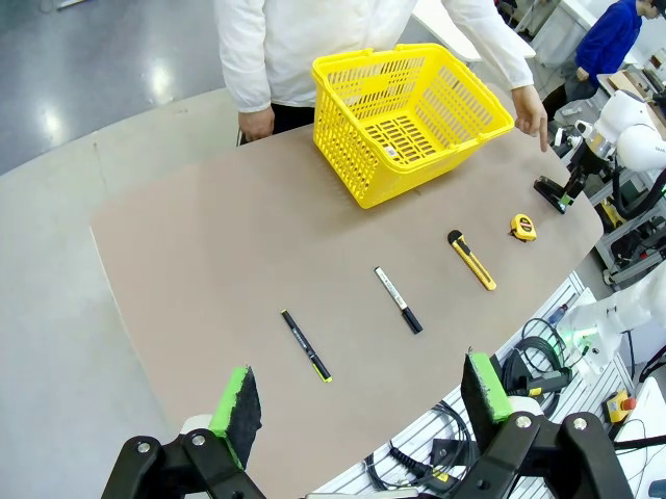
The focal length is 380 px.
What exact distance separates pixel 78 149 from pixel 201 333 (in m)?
1.630

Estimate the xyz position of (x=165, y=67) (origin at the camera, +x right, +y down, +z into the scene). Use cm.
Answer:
(-100.3, -112.9, 192.7)

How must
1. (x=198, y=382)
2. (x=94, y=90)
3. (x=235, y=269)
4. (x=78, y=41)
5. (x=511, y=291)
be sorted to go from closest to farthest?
(x=198, y=382), (x=235, y=269), (x=511, y=291), (x=94, y=90), (x=78, y=41)

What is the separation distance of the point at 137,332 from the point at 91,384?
3.215 feet

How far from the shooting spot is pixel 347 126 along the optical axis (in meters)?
0.587

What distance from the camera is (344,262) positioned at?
0.659 meters

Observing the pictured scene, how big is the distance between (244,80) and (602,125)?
0.779m

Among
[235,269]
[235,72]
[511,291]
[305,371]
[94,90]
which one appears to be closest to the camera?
[305,371]

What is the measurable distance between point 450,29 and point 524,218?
2.746 ft

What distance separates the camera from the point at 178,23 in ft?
6.959

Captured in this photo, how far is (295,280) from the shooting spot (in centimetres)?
62.3

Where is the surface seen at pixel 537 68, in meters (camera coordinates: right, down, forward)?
(1.951, -1.771, 2.906)

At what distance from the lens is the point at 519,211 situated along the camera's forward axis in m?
0.837

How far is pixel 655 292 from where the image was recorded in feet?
2.140

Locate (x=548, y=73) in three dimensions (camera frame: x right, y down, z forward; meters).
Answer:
(2.064, -1.725, 2.885)

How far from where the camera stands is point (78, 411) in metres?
1.119

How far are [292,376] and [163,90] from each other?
1.921 meters

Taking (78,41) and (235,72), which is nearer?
(235,72)

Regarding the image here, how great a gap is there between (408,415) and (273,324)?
0.269 metres

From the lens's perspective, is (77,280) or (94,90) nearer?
(77,280)

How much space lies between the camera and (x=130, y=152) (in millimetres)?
1637

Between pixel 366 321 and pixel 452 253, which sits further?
pixel 452 253

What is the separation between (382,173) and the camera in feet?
1.894
